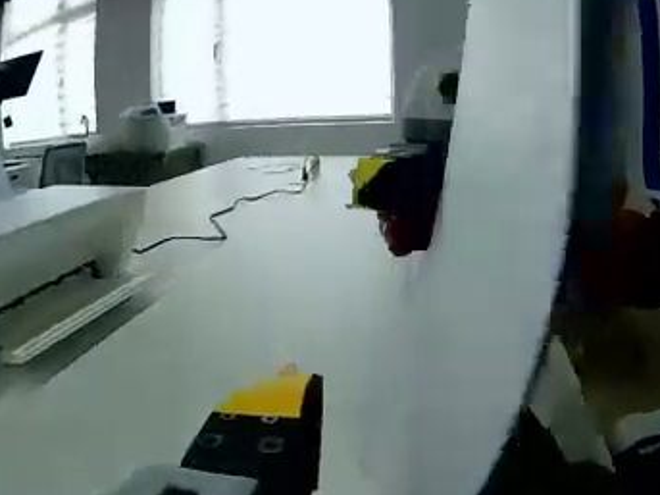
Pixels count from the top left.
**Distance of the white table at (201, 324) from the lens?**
Looking through the camera, the white table at (201, 324) is about 48.6cm away.

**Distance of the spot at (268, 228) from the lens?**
Looking through the camera, the spot at (268, 228) is about 86.9cm away.

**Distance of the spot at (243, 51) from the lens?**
Looking through the camera, the spot at (243, 51) is about 239.9cm away.

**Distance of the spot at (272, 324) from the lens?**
Looking through the camera, the spot at (272, 324) is about 48.3cm away.

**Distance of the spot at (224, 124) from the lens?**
Looking through the camera, the spot at (224, 124) is about 257.6cm away.

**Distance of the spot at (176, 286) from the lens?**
Looking through the camera, the spot at (176, 286) is about 59.2cm away.

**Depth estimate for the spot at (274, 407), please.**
The range from the camera to the spot at (274, 407) is 9.4cm.

